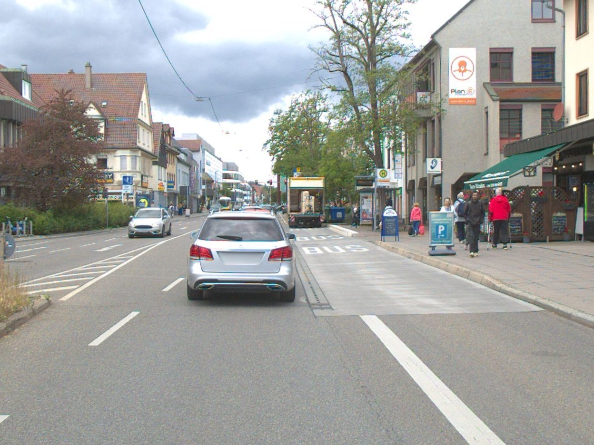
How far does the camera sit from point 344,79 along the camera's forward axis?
43922 millimetres

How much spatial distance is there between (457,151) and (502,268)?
27493 mm

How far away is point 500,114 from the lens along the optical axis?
4218cm

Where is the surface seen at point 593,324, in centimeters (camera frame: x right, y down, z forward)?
(385, 126, 1014)

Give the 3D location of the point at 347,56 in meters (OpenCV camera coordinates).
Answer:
(2.97, -9.34, 45.36)

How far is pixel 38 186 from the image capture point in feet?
144

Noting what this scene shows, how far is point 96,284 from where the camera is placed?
49.3ft

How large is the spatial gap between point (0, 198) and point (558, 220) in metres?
36.9

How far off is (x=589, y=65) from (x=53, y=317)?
25.0 metres

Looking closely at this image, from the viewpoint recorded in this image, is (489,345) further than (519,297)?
No

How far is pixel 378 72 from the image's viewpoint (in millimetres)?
41551

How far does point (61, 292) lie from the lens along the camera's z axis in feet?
44.5

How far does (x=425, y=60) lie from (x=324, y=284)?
113ft

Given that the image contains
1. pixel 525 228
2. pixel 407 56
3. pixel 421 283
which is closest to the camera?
pixel 421 283

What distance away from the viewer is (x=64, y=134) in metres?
46.1

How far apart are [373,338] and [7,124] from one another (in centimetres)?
4914

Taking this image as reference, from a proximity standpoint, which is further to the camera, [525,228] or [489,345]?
[525,228]

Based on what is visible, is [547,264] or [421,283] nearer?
[421,283]

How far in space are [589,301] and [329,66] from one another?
33980 millimetres

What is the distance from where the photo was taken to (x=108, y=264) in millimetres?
20553

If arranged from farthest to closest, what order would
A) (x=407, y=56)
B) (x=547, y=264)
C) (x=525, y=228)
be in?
(x=407, y=56) > (x=525, y=228) > (x=547, y=264)

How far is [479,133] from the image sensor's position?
43.1 m

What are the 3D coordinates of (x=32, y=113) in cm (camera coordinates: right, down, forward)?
(-1853, -726, 5314)
